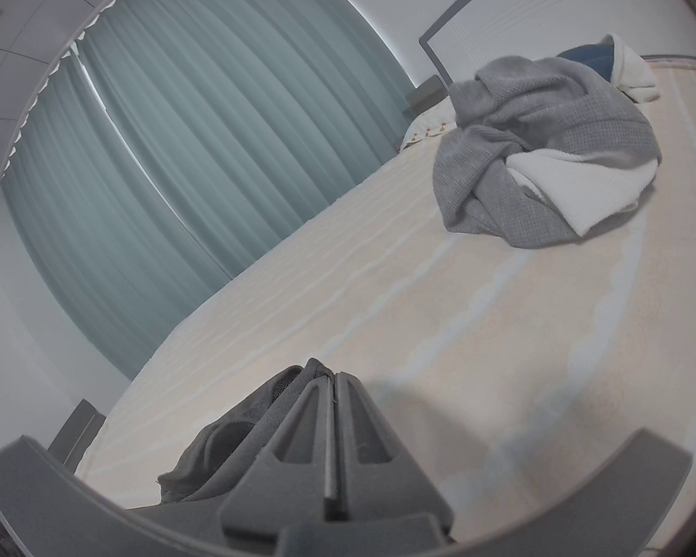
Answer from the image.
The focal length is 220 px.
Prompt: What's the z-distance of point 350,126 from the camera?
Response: 1.144 m

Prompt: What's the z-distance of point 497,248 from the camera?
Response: 0.165 m

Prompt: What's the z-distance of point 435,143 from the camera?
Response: 0.636 m

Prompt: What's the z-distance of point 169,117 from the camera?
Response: 0.864 m

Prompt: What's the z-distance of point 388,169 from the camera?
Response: 0.791 m

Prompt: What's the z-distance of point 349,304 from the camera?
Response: 0.237 m

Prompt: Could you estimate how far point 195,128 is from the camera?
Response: 0.940 m

